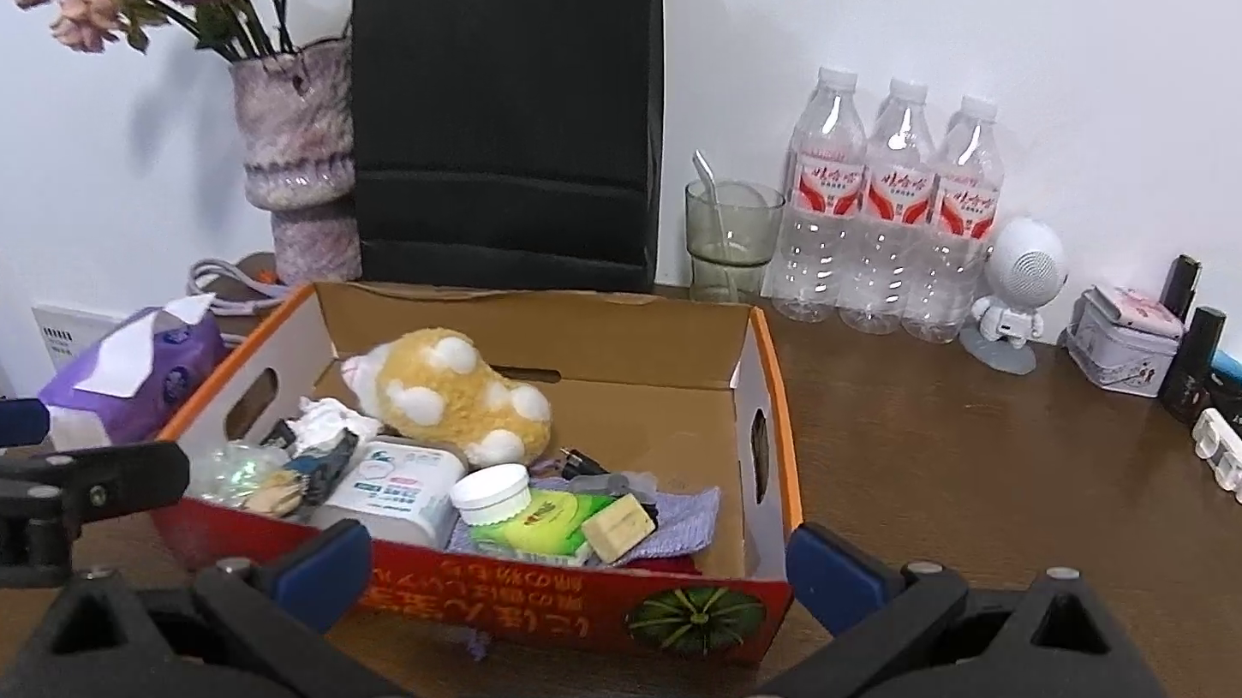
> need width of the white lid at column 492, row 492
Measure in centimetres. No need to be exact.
4 centimetres
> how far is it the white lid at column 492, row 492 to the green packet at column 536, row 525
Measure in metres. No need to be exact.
0.03 metres
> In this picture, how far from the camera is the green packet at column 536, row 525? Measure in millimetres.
298 millimetres
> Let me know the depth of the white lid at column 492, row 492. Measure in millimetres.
308 millimetres
